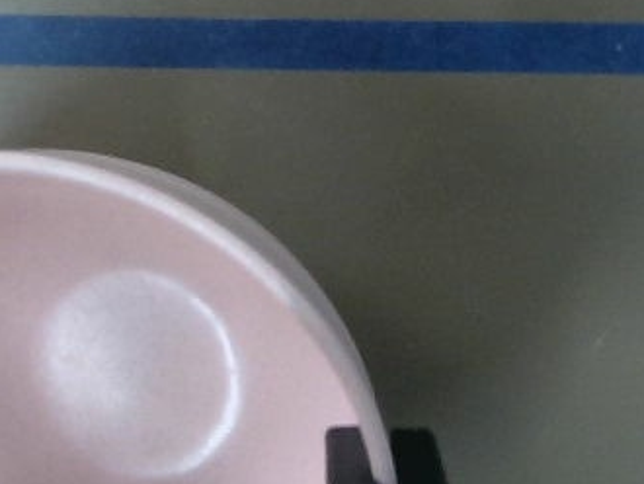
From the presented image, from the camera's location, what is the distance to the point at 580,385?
7.88 inches

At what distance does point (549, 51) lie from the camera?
170mm

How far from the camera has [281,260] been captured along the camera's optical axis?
174mm

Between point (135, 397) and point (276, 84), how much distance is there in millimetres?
75

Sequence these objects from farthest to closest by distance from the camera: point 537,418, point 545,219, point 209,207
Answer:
point 537,418, point 545,219, point 209,207

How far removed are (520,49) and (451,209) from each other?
0.035 m

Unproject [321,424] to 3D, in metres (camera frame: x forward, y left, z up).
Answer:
(0.181, 0.000, -0.035)

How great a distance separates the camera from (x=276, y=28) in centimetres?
16.9

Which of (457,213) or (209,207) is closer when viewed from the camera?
(209,207)

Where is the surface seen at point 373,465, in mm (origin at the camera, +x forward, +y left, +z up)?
(143, -8, -34)

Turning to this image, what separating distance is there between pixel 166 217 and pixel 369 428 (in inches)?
2.17

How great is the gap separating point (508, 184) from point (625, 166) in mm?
23

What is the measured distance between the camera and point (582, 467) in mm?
209

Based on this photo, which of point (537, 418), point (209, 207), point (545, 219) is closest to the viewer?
point (209, 207)

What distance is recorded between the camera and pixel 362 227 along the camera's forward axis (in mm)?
186

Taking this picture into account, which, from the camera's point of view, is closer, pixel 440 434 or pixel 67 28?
pixel 67 28

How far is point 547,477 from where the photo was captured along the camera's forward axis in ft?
0.691

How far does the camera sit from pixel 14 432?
0.200 meters

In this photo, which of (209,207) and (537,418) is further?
(537,418)

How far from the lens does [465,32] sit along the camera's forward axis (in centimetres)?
16.8

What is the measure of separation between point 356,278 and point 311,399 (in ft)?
0.088

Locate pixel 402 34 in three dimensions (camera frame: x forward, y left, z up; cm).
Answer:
(16.9, -1.5, 3.9)

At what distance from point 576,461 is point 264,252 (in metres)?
0.094
